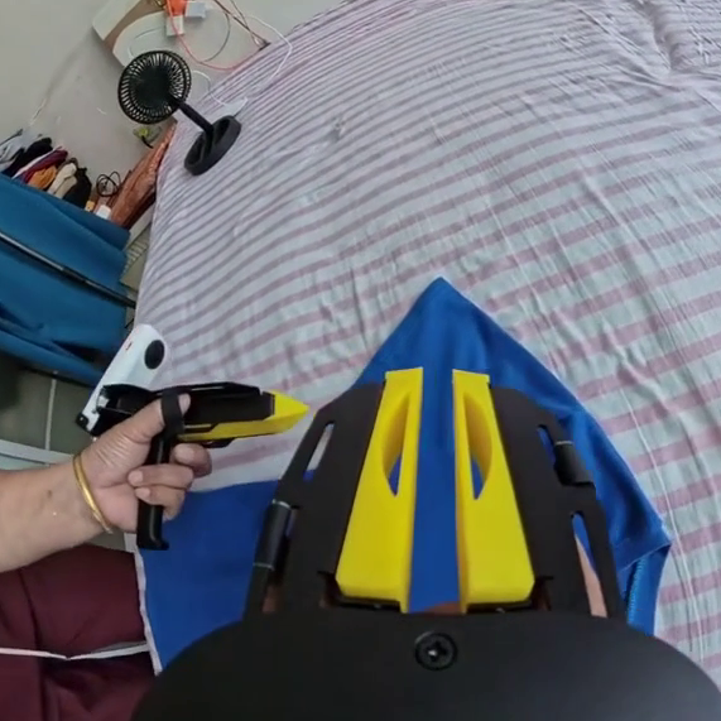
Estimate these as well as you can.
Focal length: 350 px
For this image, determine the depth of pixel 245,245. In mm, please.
690 mm
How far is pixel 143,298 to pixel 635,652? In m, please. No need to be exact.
1.10 m
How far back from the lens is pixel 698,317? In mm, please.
255 mm
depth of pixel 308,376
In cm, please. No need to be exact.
50 cm
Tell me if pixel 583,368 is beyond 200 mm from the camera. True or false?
true
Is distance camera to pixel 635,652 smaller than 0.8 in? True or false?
false
